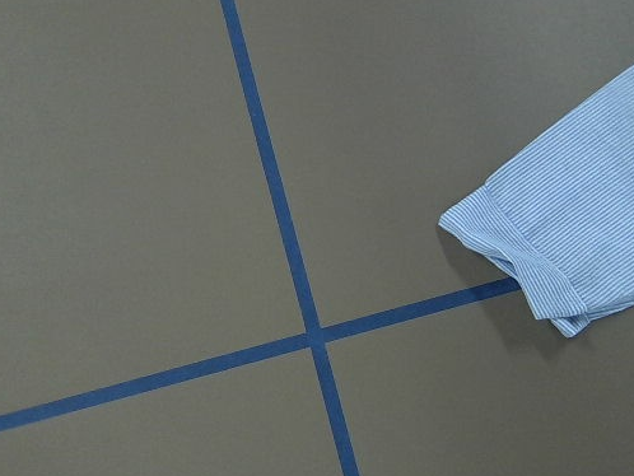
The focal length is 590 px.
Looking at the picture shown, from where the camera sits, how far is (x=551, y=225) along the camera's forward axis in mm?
390

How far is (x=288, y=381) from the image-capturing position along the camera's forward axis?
0.383 m

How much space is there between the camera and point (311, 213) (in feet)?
1.327

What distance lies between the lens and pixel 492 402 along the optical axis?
0.374 metres

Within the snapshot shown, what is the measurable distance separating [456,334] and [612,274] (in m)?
0.109

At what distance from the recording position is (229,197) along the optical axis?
40.9 centimetres

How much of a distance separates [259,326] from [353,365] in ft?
0.221

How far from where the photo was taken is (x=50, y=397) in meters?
0.388

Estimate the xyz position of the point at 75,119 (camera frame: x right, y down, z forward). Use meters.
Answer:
(-0.170, -0.084, 0.426)

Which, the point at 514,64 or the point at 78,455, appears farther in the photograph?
the point at 514,64

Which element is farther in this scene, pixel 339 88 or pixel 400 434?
pixel 339 88

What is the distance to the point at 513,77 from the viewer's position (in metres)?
0.417

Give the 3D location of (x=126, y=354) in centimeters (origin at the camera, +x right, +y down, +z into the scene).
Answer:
(-12.5, 7.7, 39.1)

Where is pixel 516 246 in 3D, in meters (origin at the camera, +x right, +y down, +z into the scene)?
(0.129, 0.005, 0.381)

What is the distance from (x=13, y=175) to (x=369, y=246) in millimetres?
253

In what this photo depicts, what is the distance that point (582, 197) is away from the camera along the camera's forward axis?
0.394 meters

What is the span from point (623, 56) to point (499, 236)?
0.162 metres

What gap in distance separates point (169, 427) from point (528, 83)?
337mm

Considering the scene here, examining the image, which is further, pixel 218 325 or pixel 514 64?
pixel 514 64

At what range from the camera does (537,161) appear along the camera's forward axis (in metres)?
0.401

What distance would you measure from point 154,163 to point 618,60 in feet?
1.092
